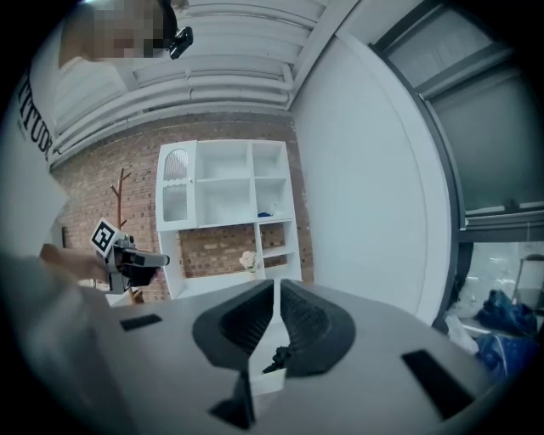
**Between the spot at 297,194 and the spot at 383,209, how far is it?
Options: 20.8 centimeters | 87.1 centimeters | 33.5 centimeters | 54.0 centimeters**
87.1 centimeters

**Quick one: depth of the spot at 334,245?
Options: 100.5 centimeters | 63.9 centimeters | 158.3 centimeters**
100.5 centimeters

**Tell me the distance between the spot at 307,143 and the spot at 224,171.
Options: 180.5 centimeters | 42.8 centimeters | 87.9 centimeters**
87.9 centimeters

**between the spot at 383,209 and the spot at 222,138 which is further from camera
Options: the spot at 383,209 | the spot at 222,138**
the spot at 222,138

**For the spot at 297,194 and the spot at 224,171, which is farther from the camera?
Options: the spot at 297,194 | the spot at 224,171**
the spot at 297,194

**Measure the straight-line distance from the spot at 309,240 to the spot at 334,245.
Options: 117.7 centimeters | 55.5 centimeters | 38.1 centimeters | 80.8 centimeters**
38.1 centimeters

